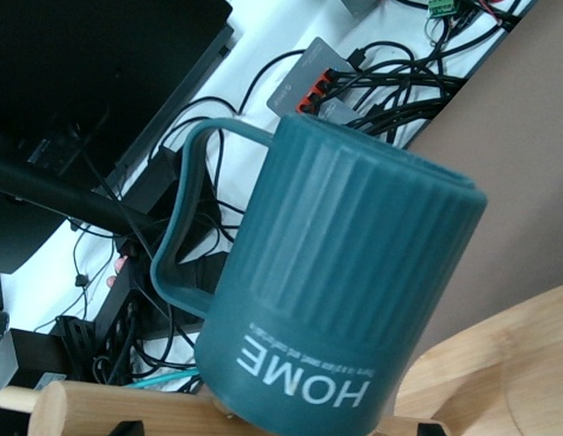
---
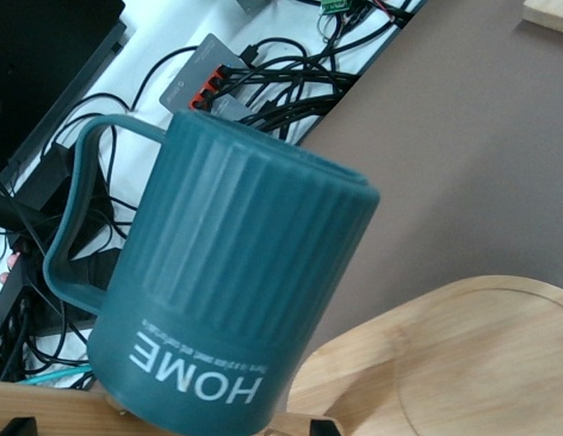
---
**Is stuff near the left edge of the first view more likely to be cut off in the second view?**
yes

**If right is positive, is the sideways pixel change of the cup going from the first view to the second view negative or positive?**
negative

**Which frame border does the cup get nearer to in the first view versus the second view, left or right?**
right

